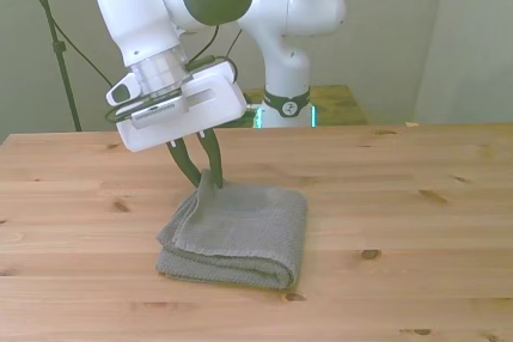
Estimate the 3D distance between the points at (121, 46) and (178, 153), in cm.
18.1
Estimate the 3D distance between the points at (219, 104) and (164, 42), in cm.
11.5
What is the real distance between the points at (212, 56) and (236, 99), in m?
0.07
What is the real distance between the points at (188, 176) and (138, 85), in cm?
16.4
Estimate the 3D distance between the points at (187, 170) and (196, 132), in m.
0.07
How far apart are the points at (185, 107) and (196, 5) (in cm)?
14.5
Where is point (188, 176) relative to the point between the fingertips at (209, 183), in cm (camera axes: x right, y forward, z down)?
-3.4, -0.9, -1.2
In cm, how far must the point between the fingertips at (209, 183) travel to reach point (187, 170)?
4.3
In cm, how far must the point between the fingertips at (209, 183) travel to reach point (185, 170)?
4.4
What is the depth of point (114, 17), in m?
0.63
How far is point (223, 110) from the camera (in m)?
0.67
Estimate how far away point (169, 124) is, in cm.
70.5
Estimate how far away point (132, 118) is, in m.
0.72
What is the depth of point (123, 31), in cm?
63.5
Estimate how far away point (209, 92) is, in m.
0.67
